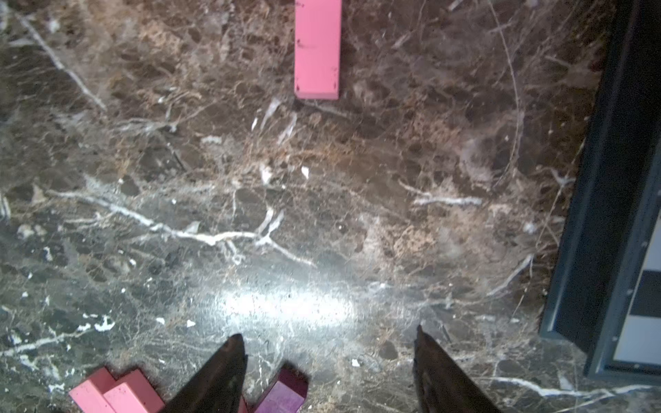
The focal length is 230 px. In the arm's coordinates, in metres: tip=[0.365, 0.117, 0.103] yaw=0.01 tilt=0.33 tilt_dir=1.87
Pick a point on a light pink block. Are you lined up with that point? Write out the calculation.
Light pink block: at (132, 396)
Spot straight below the gripper: (339, 261)
Offset right in the image ≈ -0.184 m
Offset up in the image ≈ -0.121 m
Image right, in the arm's axes = (cos(yaw), sin(yaw)) = (cos(0.01), sin(0.01)) = (1.000, 0.010)
Image up, in the arm's axes = (-sin(yaw), cos(yaw)) = (-0.010, 1.000)
Move = offset right · image right + offset up · image up = -0.184 · (1.000, 0.010) + (-0.121) · (-0.010, 1.000) = (-0.183, -0.123) m
Target = tip + move = (0.365, 0.117) + (-0.183, -0.123) = (0.182, -0.006) m
Length of the move = √((-0.183)² + (-0.123)²) = 0.220 m
Lined up (within 0.02 m)? 0.220 ≥ 0.02, so no
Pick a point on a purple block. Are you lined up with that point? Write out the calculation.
Purple block: at (283, 398)
Spot straight below the gripper: (339, 261)
Offset right in the image ≈ -0.045 m
Offset up in the image ≈ -0.111 m
Image right, in the arm's axes = (cos(yaw), sin(yaw)) = (cos(0.01), sin(0.01)) = (1.000, 0.010)
Image up, in the arm's axes = (-sin(yaw), cos(yaw)) = (-0.010, 1.000)
Move = offset right · image right + offset up · image up = -0.045 · (1.000, 0.010) + (-0.111) · (-0.010, 1.000) = (-0.044, -0.111) m
Target = tip + move = (0.365, 0.117) + (-0.044, -0.111) = (0.321, 0.006) m
Length of the move = √((-0.044)² + (-0.111)²) = 0.119 m
Lined up (within 0.02 m)? 0.119 ≥ 0.02, so no
